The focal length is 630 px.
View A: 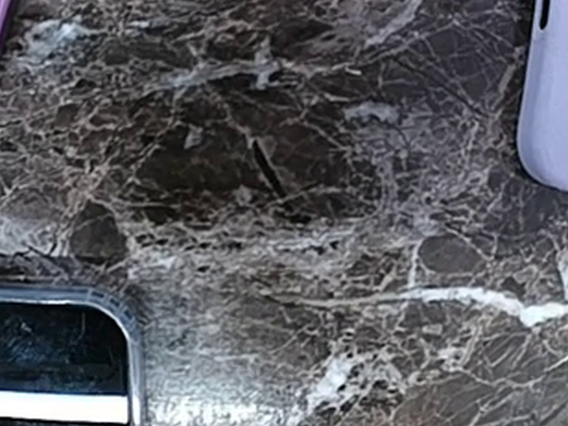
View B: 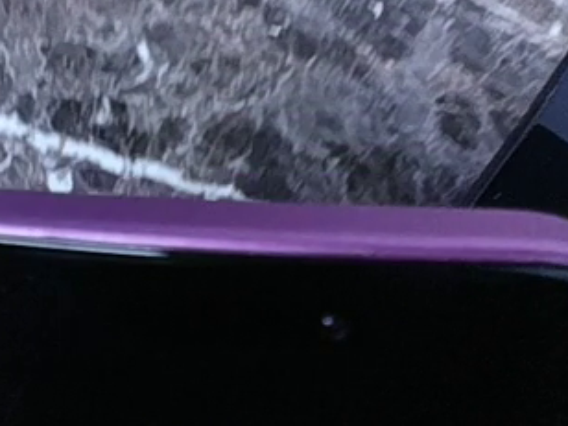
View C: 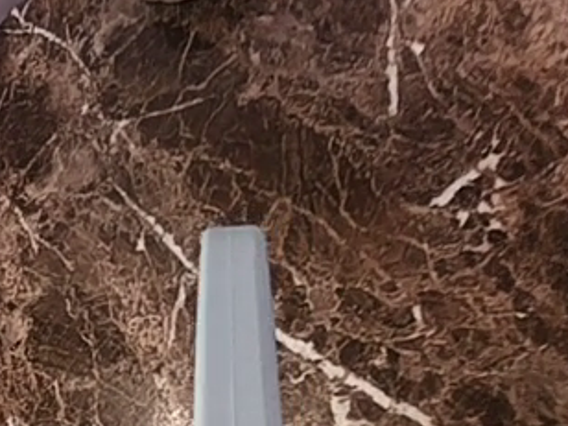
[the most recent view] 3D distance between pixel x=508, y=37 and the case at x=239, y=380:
27.2 centimeters.
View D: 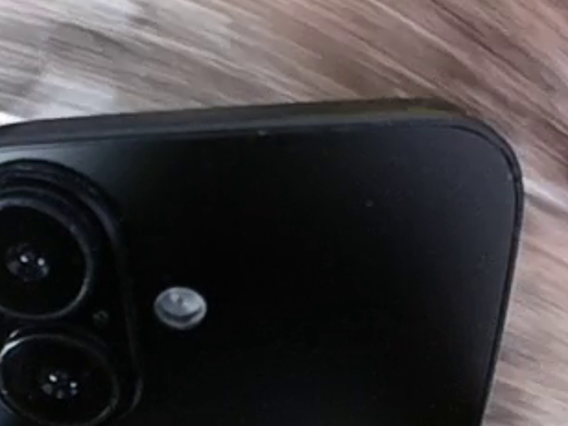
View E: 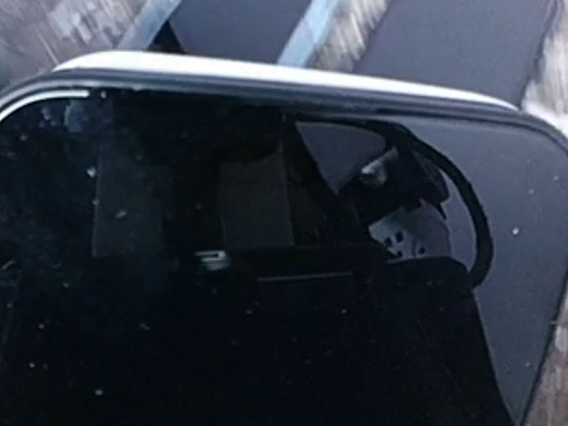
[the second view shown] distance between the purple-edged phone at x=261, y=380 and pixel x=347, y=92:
15.6 centimeters.
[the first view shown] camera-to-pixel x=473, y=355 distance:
18.4 centimeters.
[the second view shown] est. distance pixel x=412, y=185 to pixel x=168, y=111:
8.2 centimeters.
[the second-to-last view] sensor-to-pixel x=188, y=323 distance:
7.6 centimeters.
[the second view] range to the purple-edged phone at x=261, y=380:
5.5 centimeters.
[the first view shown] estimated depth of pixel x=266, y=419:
17.9 centimeters.
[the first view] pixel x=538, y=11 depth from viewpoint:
16.9 centimeters.
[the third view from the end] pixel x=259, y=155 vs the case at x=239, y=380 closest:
The case at x=239, y=380.
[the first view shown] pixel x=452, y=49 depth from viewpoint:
16.9 centimeters.
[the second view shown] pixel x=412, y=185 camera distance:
19.0 centimeters.
